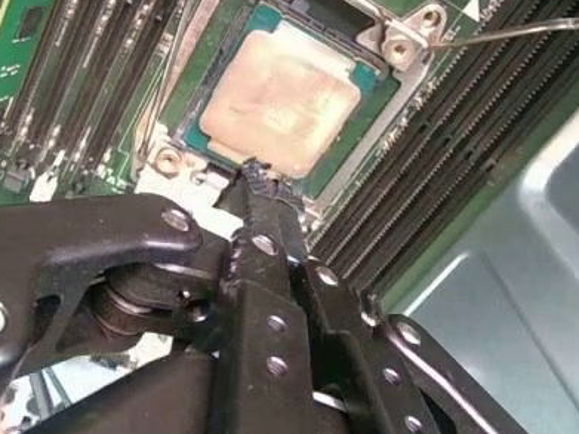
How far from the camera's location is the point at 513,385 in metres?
0.186

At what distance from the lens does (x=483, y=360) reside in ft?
0.659

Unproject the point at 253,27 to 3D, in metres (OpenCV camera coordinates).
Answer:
(-0.011, -0.058, 0.183)

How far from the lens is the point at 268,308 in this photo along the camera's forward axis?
94 millimetres

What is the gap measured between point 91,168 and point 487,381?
0.152 m

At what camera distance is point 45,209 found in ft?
0.297

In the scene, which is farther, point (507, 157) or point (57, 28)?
point (507, 157)

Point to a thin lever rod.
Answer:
[547,24]

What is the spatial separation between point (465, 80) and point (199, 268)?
131 mm

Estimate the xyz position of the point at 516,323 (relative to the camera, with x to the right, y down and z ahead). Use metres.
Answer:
(0.072, 0.034, 0.197)

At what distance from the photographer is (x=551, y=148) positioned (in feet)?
0.721

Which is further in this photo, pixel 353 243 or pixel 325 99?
pixel 353 243

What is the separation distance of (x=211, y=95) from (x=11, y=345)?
14.2cm

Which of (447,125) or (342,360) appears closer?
(342,360)

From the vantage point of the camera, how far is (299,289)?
122 mm

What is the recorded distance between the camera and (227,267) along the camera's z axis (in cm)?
11.1

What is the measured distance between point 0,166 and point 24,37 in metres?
0.059

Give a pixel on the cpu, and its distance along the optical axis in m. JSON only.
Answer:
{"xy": [282, 104], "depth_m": 0.195}

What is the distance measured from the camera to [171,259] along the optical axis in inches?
4.13
